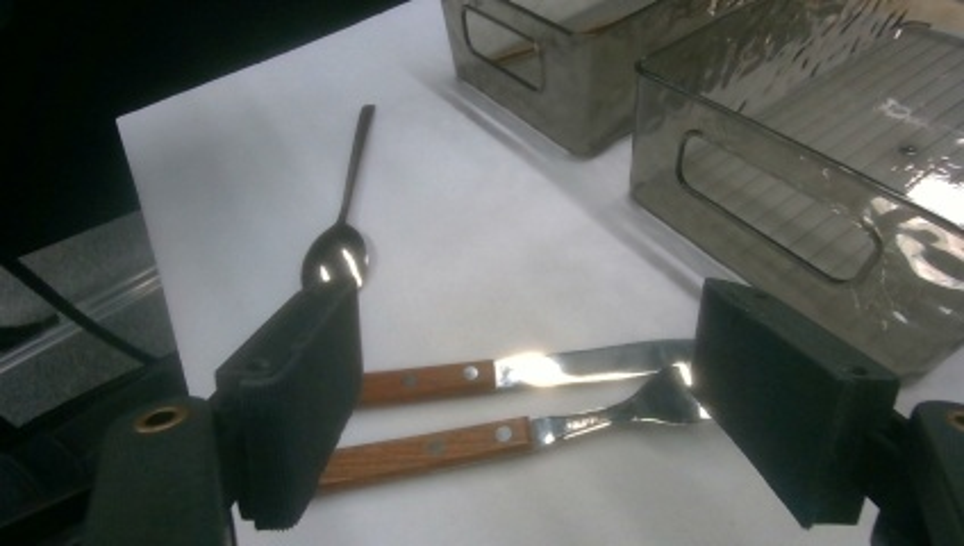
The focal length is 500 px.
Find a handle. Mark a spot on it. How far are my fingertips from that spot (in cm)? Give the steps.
Where the fingertips would meet: at (520, 302), depth ~ 11.2 cm
Handle: at (374, 462), depth ~ 18.8 cm
Ahead = object depth - fingertip depth = 18.8 - 11.2 = 7.6 cm
Right of the fingertips ~ -5.0 cm
Down from the fingertips ~ 6.6 cm
Straight-line distance = sqrt(ahead**2 + right**2 + down**2) = sqrt(7.6**2 + (-5.0)**2 + 6.6**2) = 11.2 cm
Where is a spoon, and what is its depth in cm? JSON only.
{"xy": [335, 258], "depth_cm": 26.8}
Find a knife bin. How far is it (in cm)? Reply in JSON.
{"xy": [842, 94], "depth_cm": 29.6}
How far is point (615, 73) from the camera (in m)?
0.261
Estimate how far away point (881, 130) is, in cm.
27.1
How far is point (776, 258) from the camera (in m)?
0.201
